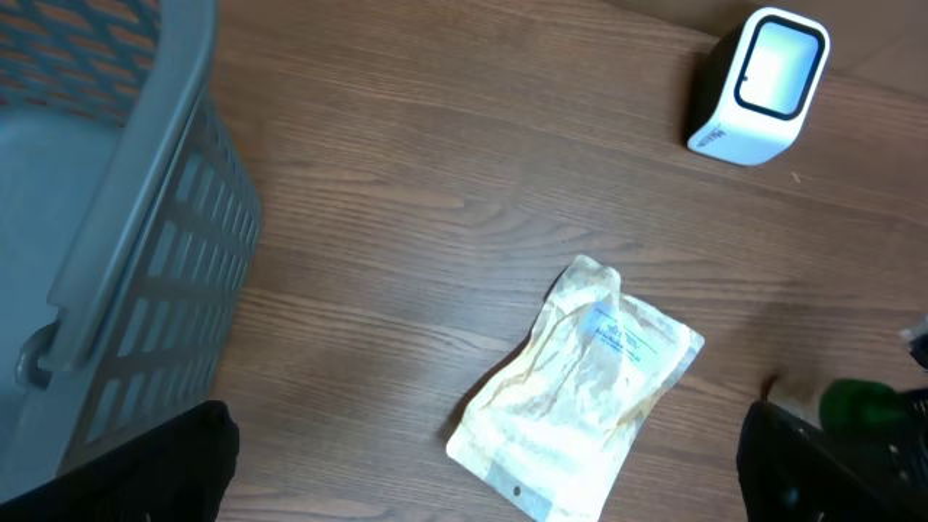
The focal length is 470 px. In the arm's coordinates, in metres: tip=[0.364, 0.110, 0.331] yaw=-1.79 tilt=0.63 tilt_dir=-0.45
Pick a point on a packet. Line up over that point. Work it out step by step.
Packet: pixel (553, 421)
Spot straight below the gripper: (402, 357)
Offset right in the picture ≈ 0.132 m
Offset up in the picture ≈ -0.054 m
Picture right, in the arm's axes = (cos(yaw), sin(yaw)) = (cos(-1.79), sin(-1.79)) = (-0.217, -0.976)
Picture up, in the arm's axes = (-sin(yaw), cos(yaw)) = (0.976, -0.217)
Move = offset right · picture right + offset up · picture up = 0.132 · (-0.217, -0.976) + (-0.054) · (0.976, -0.217) = (-0.081, -0.117) m
Goal = tip + move = (0.364, 0.110) + (-0.081, -0.117) = (0.283, -0.007) m
Distance to move = √((-0.081)² + (-0.117)²) = 0.142 m
Lined up before moving (within 0.02 m)? 0.142 ≥ 0.02, so no
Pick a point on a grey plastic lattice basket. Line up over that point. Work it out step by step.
Grey plastic lattice basket: pixel (131, 208)
Spot straight below the gripper: (402, 357)
Offset right in the picture ≈ -0.104 m
Offset up in the picture ≈ 0.062 m
Picture right, in the arm's axes = (cos(yaw), sin(yaw)) = (cos(-1.79), sin(-1.79)) = (-0.217, -0.976)
Picture up, in the arm's axes = (-sin(yaw), cos(yaw)) = (0.976, -0.217)
Move = offset right · picture right + offset up · picture up = -0.104 · (-0.217, -0.976) + 0.062 · (0.976, -0.217) = (0.083, 0.088) m
Goal = tip + move = (0.364, 0.110) + (0.083, 0.088) = (0.447, 0.198) m
Distance to move = √(0.083² + 0.088²) = 0.121 m
Lined up before moving (within 0.02 m)? 0.121 ≥ 0.02, so no
